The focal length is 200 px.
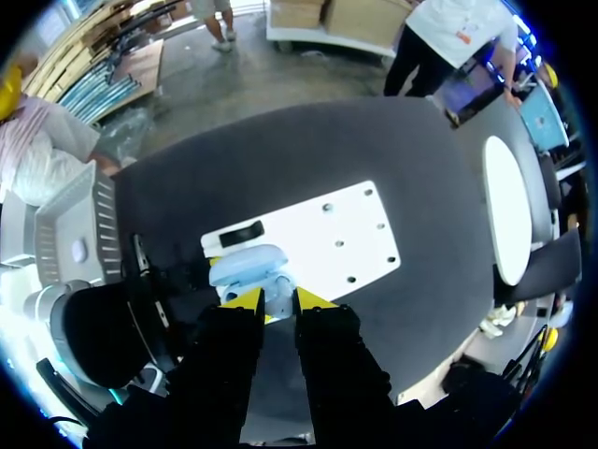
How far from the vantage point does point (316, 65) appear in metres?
1.17

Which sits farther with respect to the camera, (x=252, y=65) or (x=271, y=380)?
(x=252, y=65)

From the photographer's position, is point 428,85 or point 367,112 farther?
point 428,85

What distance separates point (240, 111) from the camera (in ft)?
3.52

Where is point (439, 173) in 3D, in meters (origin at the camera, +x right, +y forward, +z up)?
(0.344, 0.342, 0.101)

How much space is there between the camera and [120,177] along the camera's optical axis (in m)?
0.28

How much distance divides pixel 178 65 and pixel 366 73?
1.59 m

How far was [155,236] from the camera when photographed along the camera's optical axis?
0.28 metres

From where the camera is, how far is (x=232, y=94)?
3.592 feet

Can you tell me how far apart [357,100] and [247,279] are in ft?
1.35

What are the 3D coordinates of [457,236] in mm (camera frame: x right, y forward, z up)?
(383, 323, -40)

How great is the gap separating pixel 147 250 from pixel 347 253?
33.0 centimetres

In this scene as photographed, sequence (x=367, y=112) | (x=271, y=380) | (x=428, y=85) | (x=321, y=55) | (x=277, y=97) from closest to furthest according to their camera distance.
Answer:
(x=271, y=380) < (x=367, y=112) < (x=428, y=85) < (x=277, y=97) < (x=321, y=55)

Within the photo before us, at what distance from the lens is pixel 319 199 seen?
30.2 centimetres

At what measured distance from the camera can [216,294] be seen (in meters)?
0.27

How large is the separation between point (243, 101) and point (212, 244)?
1.14m

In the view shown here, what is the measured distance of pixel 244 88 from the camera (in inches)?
43.53

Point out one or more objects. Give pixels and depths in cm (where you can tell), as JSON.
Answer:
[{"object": "white slatted box", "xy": [68, 238]}, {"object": "case", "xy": [248, 267], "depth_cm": 10.4}]
